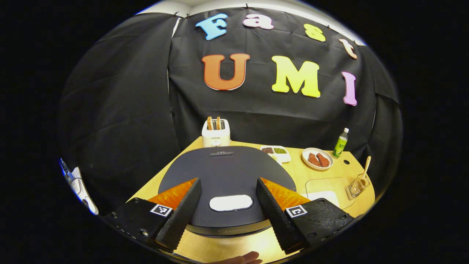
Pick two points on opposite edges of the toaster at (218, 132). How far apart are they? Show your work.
Actual size ≈ 11.4 cm
Edge pixels: (201, 134), (229, 132)
Apparent size = √((229 − 201)² + (134 − 132)²) = 28 px
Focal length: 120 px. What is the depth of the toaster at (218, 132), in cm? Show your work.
Depth = focal length × actual size ÷ apparent size = 120 × 11.4 ÷ 28 = 48.9 cm
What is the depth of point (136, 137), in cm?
56.4
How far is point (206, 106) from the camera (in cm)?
72.9
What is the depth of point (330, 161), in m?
0.441
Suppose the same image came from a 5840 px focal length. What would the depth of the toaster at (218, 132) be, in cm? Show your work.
Depth = focal length × actual size ÷ apparent size = 5840 × 11.4 ÷ 28 = 2377.7 cm
